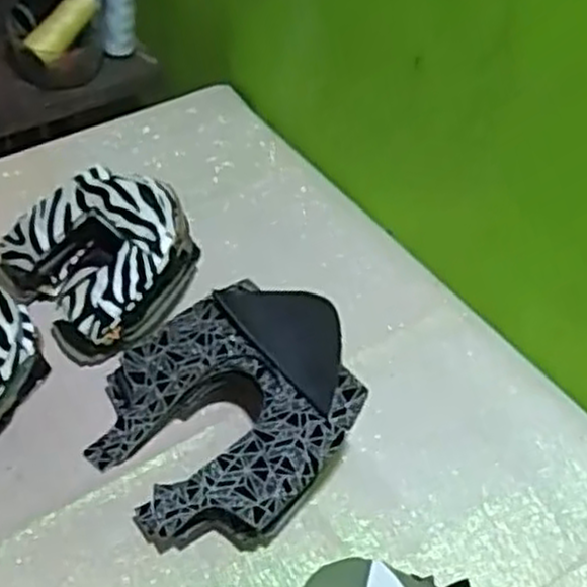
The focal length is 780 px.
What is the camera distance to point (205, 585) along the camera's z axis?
22.61 inches

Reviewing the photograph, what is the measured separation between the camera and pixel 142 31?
3.498 ft

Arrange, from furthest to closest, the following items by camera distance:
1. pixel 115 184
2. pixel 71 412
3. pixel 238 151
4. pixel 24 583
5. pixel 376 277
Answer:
pixel 238 151
pixel 376 277
pixel 115 184
pixel 71 412
pixel 24 583

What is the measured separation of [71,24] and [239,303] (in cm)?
52.1

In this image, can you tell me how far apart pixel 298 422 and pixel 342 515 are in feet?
0.299

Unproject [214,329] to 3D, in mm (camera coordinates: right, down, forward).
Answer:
(-68, 31, 666)

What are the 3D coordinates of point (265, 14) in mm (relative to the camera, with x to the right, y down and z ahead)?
(-43, -328, 1030)

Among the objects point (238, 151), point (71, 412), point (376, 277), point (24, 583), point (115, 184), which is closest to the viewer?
point (24, 583)

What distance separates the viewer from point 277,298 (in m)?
0.677

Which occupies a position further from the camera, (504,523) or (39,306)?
(39,306)

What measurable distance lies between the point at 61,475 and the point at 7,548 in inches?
3.04

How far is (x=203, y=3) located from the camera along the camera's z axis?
3.429 ft

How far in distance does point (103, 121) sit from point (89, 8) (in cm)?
15.8

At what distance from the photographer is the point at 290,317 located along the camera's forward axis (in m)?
0.677

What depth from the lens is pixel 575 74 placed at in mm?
701

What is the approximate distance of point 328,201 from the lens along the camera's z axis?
36.39 inches

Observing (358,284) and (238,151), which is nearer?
(358,284)

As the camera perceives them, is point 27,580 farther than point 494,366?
No

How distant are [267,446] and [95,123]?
0.528 m

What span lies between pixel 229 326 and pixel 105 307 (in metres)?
0.118

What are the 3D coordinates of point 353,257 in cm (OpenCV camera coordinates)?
(5.7, -3.2, 85.1)

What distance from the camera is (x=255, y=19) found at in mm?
1047

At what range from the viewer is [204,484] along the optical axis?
58.6 centimetres
